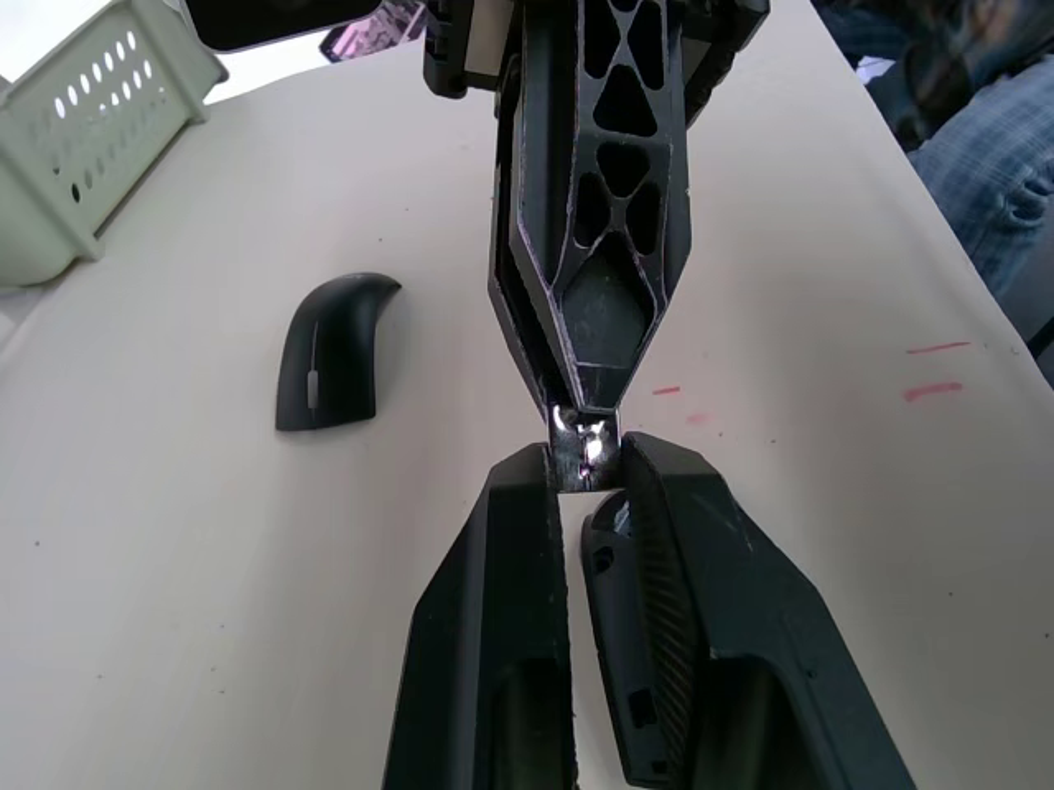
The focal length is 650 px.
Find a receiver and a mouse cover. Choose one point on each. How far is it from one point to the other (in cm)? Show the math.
Receiver: at (580, 446), depth ≈ 9.6 cm
Mouse cover: at (336, 346), depth ≈ 33.2 cm
Gap in the image plane ≈ 11.3 cm
Depth gap = 33.2 − 9.6 = 23.6 cm
Straight-line distance = √(gap in the image plane² + depth gap²) = √(11.3² + 23.6²) = 26.2 cm
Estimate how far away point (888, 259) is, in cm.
28.4
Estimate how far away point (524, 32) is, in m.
0.102
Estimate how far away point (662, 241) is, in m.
0.095
